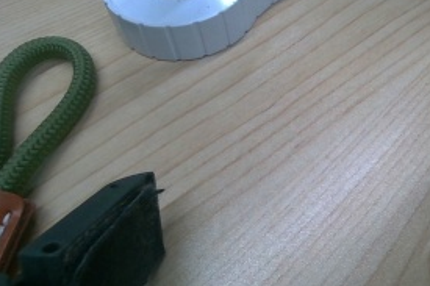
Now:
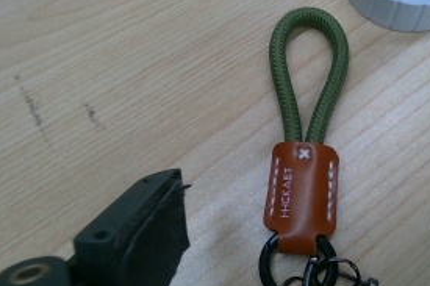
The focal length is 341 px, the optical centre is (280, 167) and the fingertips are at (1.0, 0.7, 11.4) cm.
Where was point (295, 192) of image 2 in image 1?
out of view
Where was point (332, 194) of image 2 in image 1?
out of view
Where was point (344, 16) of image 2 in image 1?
[108, 47]
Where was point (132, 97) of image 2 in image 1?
out of view
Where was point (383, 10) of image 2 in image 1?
[135, 36]
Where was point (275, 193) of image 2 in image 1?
out of view
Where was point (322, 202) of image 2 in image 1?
out of view
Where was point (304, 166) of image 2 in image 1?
out of view
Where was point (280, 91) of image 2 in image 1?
out of view
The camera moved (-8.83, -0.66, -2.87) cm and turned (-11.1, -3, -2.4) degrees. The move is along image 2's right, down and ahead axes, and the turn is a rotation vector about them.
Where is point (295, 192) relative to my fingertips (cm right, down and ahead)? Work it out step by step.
Match in image 1: out of view, so can't triangulate
Depth by eye ≈ 12.1 cm
Right of the camera = (x - centre x) × depth / focal length = (295 - 280) × 12.1 / 341 = 0.5 cm
Down from the camera = (y - centre y) × depth / focal length = (192 - 167) × 12.1 / 341 = 0.9 cm
From the fingertips = (right, down, depth) - fingertips = (0.5, 0.9, 12.1) - (1.0, 0.7, 11.4) = (-0.5, 0.2, 0.7) cm
Between the fingers? maybe
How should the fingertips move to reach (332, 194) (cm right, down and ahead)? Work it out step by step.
Match in image 1: out of view, so can't triangulate
Depth by eye ≈ 12.2 cm
Right of the camera = (x - centre x) × depth / focal length = (332 - 280) × 12.2 / 341 = 1.9 cm
Down from the camera = (y - centre y) × depth / focal length = (194 - 167) × 12.2 / 341 = 1.0 cm
From the fingertips = (right, down, depth) - fingertips = (1.9, 1.0, 12.2) - (1.0, 0.7, 11.4) = (0.9, 0.3, 0.8) cm
Between the fingers? maybe
